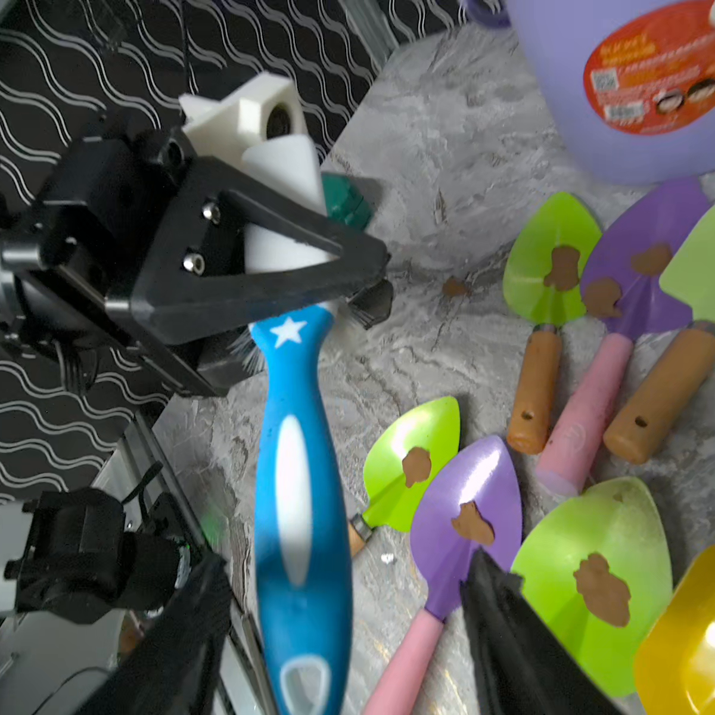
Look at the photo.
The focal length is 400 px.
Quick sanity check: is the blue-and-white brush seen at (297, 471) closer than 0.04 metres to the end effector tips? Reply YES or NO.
YES
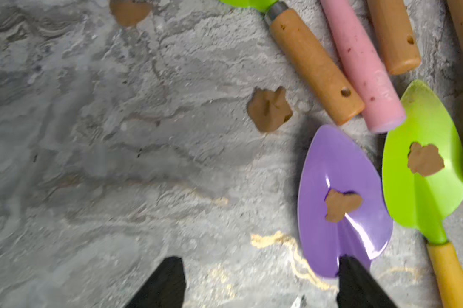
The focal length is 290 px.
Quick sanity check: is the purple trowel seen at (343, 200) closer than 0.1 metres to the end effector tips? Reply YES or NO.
NO
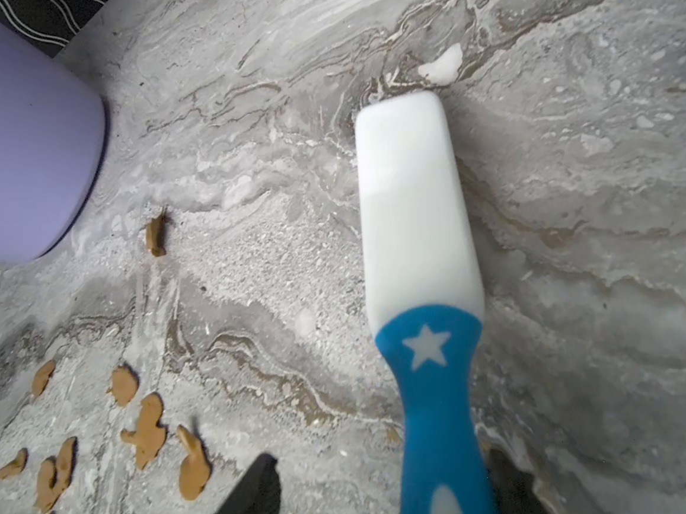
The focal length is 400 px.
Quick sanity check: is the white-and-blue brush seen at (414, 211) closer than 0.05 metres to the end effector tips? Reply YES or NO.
NO
